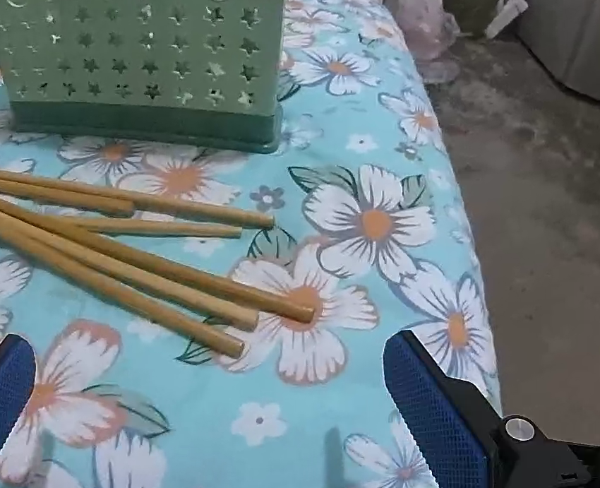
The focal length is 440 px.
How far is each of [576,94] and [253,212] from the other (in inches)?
74.35

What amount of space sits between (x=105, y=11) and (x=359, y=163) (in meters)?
0.16

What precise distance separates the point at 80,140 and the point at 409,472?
24.8 cm

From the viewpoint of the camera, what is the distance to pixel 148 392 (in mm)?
147

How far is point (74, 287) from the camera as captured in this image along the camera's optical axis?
0.556 feet

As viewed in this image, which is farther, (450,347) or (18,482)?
(450,347)

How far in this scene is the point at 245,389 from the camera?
0.15 m

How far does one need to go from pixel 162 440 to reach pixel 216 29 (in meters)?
0.19

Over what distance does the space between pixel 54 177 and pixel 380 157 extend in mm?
185

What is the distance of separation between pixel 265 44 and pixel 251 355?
14.8cm

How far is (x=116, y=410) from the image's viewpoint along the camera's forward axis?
141 millimetres

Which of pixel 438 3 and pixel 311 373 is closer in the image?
pixel 311 373

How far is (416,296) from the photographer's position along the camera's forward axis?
0.19m

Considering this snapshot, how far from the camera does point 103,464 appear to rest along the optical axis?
0.13 meters

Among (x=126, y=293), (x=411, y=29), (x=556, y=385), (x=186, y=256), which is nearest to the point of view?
(x=126, y=293)

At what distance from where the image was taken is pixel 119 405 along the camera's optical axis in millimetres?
142

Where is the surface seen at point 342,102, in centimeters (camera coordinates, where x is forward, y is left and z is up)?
(27.6, -3.0, 9.2)

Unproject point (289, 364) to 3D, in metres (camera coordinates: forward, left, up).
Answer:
(0.162, 0.003, -0.046)

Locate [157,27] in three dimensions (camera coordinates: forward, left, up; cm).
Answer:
(19.4, 6.9, 11.1)

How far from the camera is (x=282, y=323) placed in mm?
173

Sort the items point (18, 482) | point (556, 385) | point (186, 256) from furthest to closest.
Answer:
point (556, 385) → point (186, 256) → point (18, 482)

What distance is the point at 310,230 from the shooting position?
8.09 inches

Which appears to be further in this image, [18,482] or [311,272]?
[311,272]
